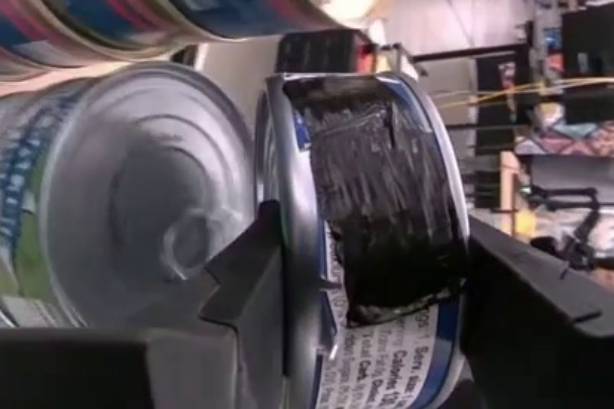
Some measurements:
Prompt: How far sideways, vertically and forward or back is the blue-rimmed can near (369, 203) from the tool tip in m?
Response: 0.002 to the left; 0.015 up; 0.016 back

